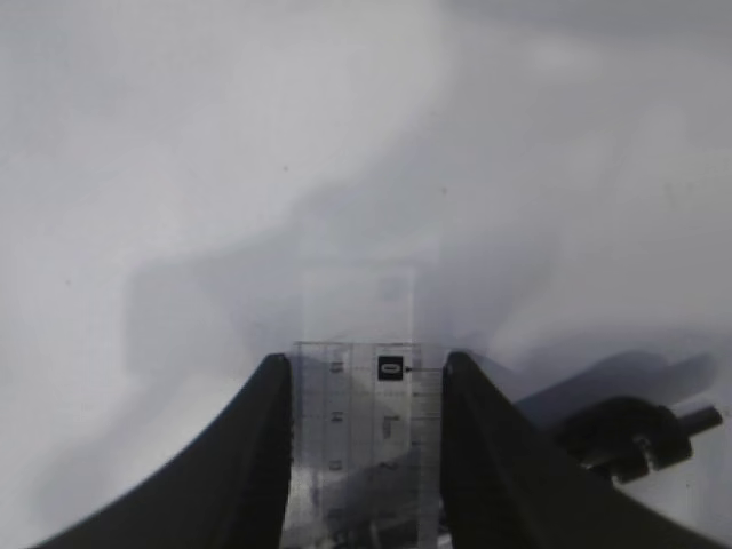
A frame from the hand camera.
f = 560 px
### I'd like to know the distance between the spot at pixel [574, 175] and the ruler seen at [364, 418].
6.8 centimetres

### What is the distance between the camera and the ruler seen at [364, 418]?
11.9 centimetres

### What's the z-distance of the spot at pixel [574, 175] from the camera?
11.9 centimetres

### How far does the spot at pixel [412, 454] sit from the spot at pixel [344, 55]?
8.5 centimetres

